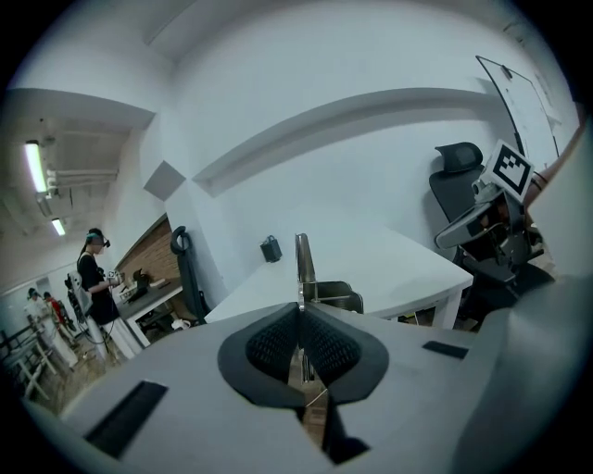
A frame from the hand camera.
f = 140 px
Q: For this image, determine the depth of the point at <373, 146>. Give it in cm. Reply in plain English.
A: It's roughly 69.6cm from the lens.
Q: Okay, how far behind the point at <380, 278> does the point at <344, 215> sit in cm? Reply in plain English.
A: The point at <344, 215> is farther by 45.5cm.
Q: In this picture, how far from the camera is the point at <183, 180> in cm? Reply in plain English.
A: Roughly 81.4cm.
